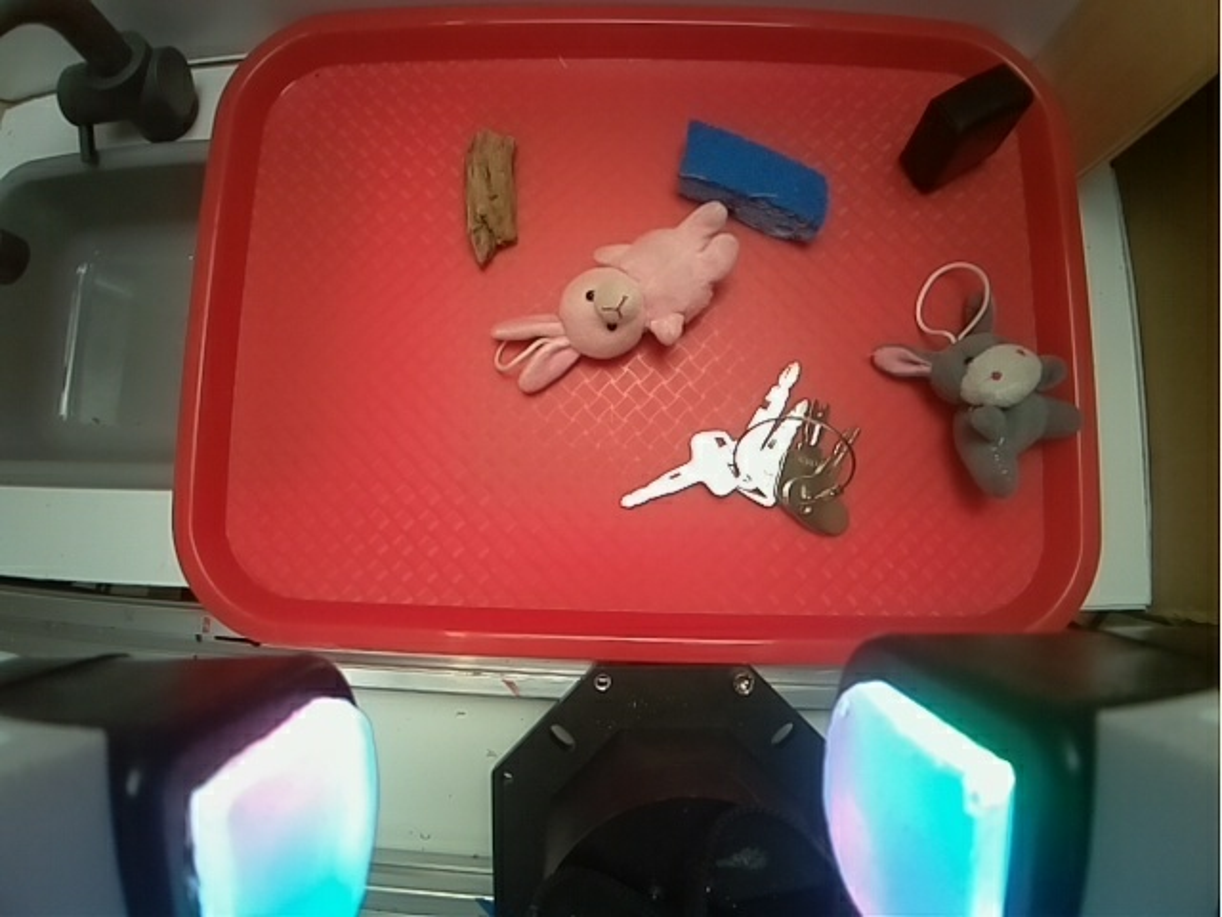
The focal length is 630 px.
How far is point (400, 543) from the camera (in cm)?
28.1
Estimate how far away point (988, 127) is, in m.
0.248
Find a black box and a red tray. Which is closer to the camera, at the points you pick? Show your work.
Black box: at (965, 128), depth ≈ 24.6 cm
Red tray: at (289, 572), depth ≈ 28.1 cm
Compare the depths: 24.6 < 28.1
Closer to the camera: black box
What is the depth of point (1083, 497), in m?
0.256
